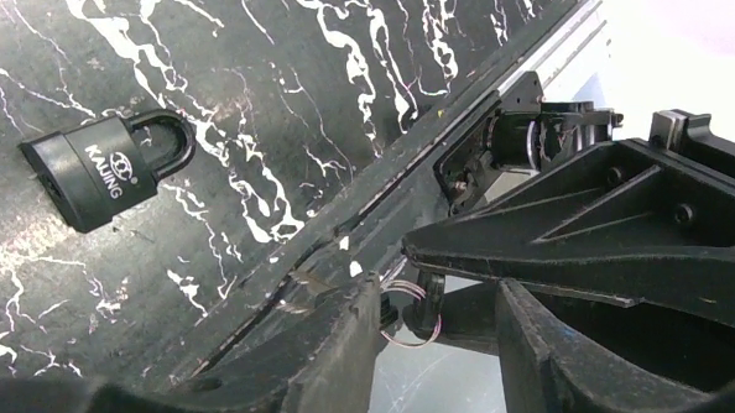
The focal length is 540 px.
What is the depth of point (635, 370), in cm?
8.2
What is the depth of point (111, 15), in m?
0.32
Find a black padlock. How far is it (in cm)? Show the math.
Location: (97, 177)
Endpoints: (96, 122), (142, 201)
Span in pixels = sqrt((142 - 96)**2 + (201 - 122)**2) = 91 px
Actual span ~ 5.1 cm
Distance = focal length * actual span / span in pixels = 540 * 5.1 / 91 = 30.3 cm
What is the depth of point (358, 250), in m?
0.49
